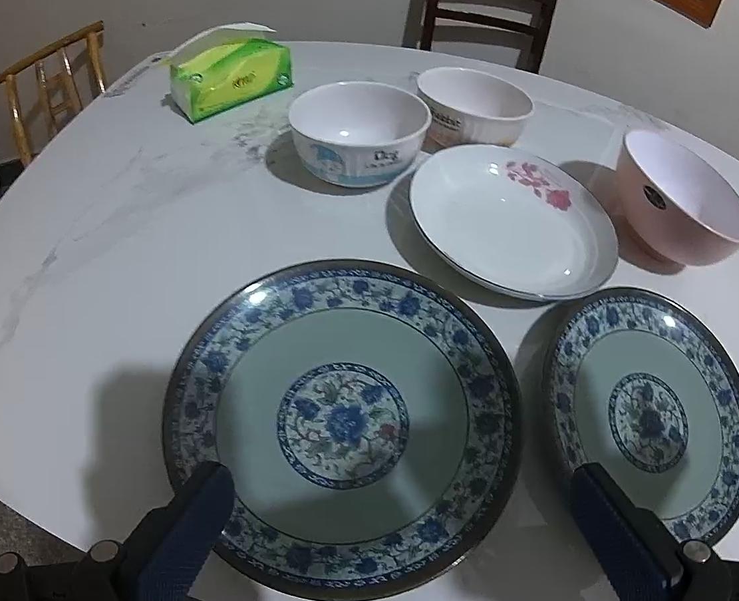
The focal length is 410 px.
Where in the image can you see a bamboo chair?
(52,82)

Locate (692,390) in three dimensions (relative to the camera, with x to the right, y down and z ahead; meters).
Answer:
(0.244, 0.062, 0.232)

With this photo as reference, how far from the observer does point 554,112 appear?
0.473 metres

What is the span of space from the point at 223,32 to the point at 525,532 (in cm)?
53.9

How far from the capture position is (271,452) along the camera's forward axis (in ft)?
0.679

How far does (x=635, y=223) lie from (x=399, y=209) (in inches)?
8.16

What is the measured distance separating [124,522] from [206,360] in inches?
4.42

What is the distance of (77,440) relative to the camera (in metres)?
0.206

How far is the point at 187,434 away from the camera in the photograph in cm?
20.0

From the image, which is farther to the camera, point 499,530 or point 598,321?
point 598,321

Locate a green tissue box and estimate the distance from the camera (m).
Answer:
(232, 79), 0.398 m

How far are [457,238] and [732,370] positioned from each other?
255 mm

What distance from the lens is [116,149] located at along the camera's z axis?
1.297 ft

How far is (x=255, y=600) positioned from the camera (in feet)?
0.537

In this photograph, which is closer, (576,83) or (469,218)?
(469,218)

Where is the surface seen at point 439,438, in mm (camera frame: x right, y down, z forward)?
(38, 76, 214)

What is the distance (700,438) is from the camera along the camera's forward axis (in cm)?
21.0

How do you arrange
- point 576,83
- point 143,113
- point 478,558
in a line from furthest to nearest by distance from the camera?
point 576,83 → point 143,113 → point 478,558

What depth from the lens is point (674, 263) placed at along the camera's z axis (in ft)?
1.046
